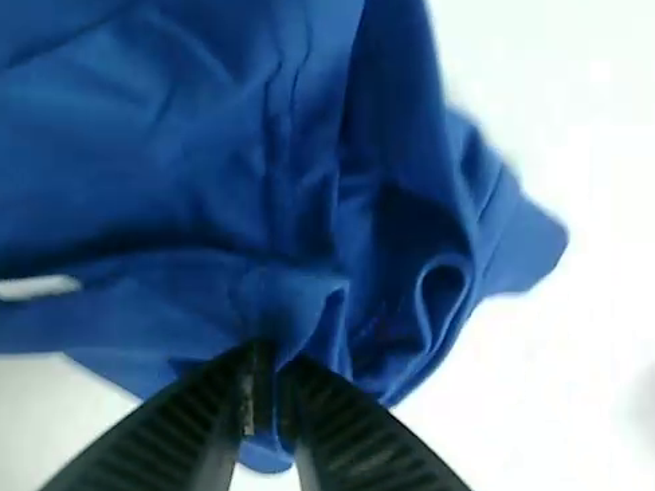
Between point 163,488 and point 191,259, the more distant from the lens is point 191,259.
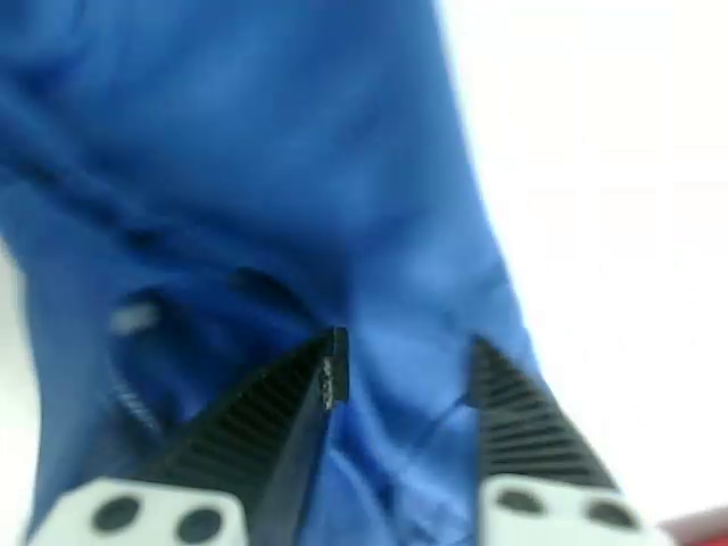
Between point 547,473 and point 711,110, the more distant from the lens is point 711,110.
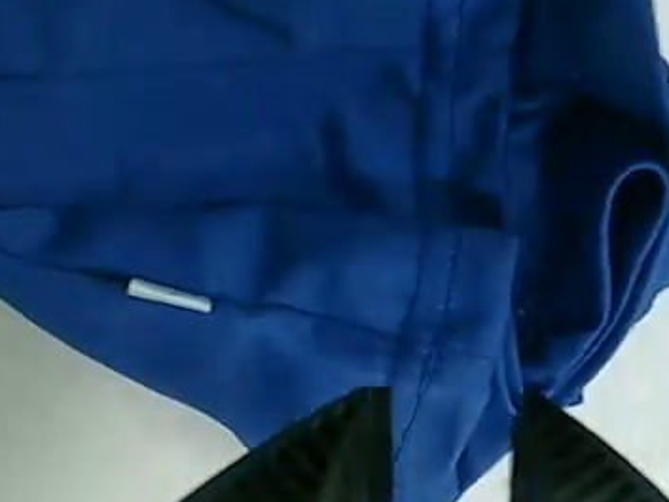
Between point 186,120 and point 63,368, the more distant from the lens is point 63,368.
